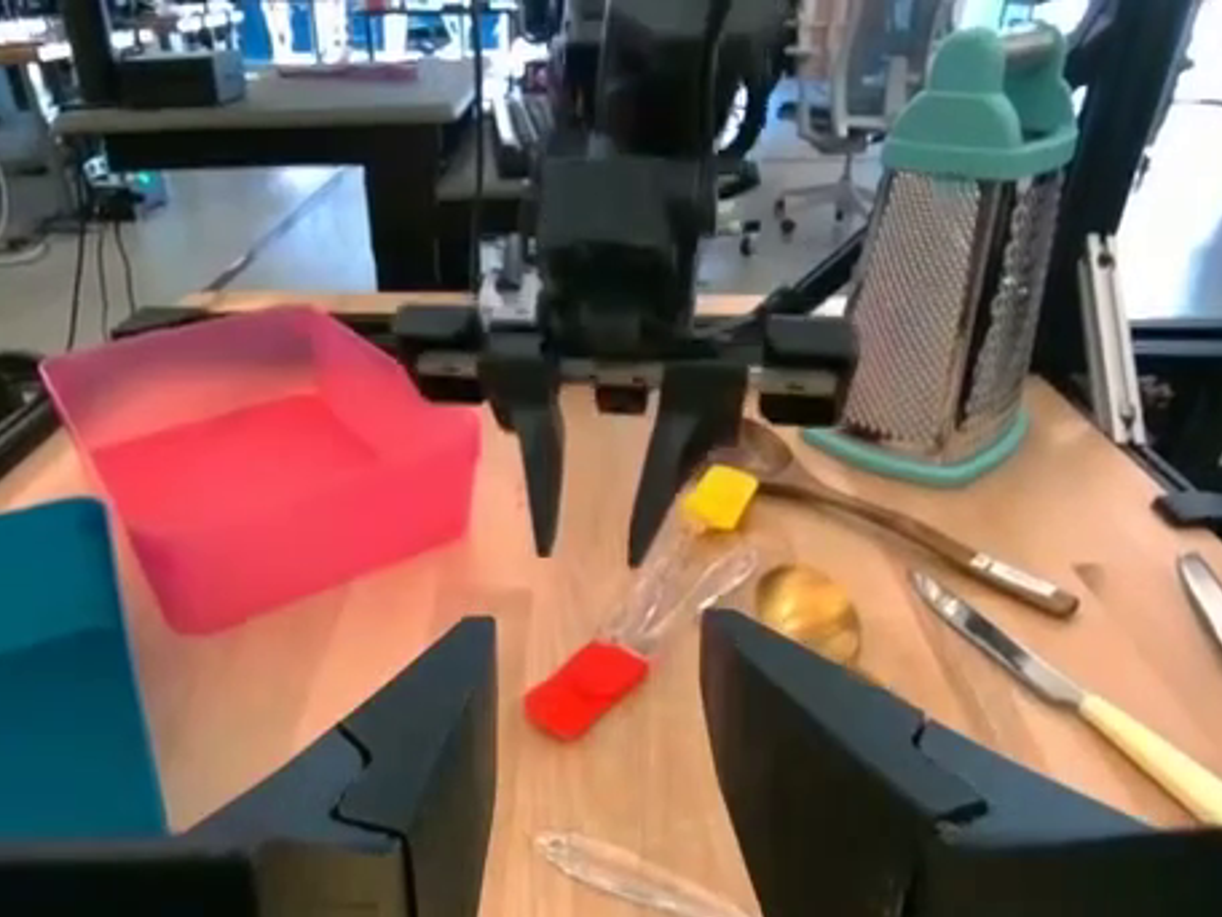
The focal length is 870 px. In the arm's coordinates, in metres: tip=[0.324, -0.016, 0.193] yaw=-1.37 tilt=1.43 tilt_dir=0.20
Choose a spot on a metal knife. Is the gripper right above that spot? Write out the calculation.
Metal knife: at (1215, 803)
Spot straight below the gripper: below the image
Gap right in the image: about 0.242 m
Gap up in the image: about 0.134 m
Image right, in the arm's axes = (cos(yaw), sin(yaw)) = (cos(-1.37), sin(-1.37)) = (0.199, -0.980)
Image up, in the arm's axes = (-sin(yaw), cos(yaw)) = (0.980, 0.199)
Move = gap right * image right + gap up * image up = 0.242 * (0.199, -0.980) + 0.134 * (0.980, 0.199) = (0.179, -0.210) m
Goal = tip + move = (0.324, -0.016) + (0.179, -0.210) = (0.503, -0.226) m
Length of the move = sqrt(0.179^2 + (-0.210)^2) = 0.276 m
Lined up (within 0.02 m)? 0.276 >= 0.02, so no
